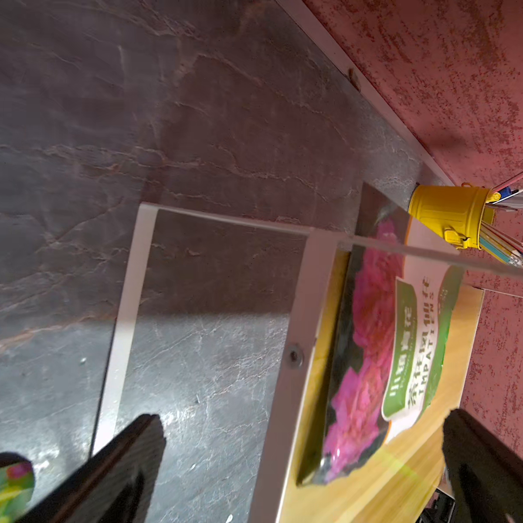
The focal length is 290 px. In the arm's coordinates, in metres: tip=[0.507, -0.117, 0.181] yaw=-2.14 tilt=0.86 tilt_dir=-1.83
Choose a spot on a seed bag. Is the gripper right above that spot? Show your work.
Seed bag: pixel (380, 335)
Going straight down, the gripper lands at: (301, 425)
Gap right in the image ≈ 0.037 m
Gap up in the image ≈ 0.018 m
Image right, in the arm's axes = (cos(yaw), sin(yaw)) = (cos(-2.14), sin(-2.14)) = (-0.539, -0.842)
Image up, in the arm's axes = (-sin(yaw), cos(yaw)) = (0.842, -0.539)
Move = gap right · image right + gap up · image up = 0.037 · (-0.539, -0.842) + 0.018 · (0.842, -0.539) = (-0.005, -0.041) m
Goal = tip + move = (0.507, -0.117) + (-0.005, -0.041) = (0.502, -0.158) m
Distance to move = √((-0.005)² + (-0.041)²) = 0.041 m
Lined up (within 0.02 m)? 0.041 ≥ 0.02, so no
